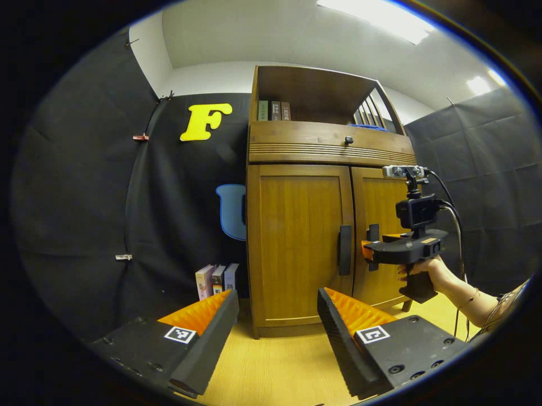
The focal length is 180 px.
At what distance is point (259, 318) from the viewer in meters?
0.415

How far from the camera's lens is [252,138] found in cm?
47.0

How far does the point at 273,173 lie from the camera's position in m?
0.451

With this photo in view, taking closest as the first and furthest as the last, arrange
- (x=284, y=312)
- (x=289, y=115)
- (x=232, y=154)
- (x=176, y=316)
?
(x=176, y=316)
(x=284, y=312)
(x=289, y=115)
(x=232, y=154)

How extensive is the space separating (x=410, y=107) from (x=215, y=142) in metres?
2.005

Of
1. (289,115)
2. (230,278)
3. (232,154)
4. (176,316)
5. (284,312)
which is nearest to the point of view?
(176,316)

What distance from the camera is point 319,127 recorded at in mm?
484

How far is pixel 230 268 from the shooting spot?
579 millimetres

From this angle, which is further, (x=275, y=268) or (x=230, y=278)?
(x=230, y=278)

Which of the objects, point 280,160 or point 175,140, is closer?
point 280,160

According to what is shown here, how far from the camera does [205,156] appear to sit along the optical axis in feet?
2.913

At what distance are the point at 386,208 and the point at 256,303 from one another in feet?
1.600

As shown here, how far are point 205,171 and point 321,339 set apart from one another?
0.978m

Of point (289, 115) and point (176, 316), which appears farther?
point (289, 115)

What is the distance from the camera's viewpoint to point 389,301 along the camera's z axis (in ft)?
1.455

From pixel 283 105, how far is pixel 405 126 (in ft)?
4.061

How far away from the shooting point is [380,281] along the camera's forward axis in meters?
0.447

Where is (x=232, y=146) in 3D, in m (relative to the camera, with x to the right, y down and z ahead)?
(-0.208, -0.350, 0.923)

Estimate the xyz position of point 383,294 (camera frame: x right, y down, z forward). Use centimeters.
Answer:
(37.2, 34.6, 44.5)

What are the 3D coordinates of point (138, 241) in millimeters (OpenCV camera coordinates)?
(-671, 215, 716)

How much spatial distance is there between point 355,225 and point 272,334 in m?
0.496

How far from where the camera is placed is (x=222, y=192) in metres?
0.880

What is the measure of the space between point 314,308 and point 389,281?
27.4 centimetres
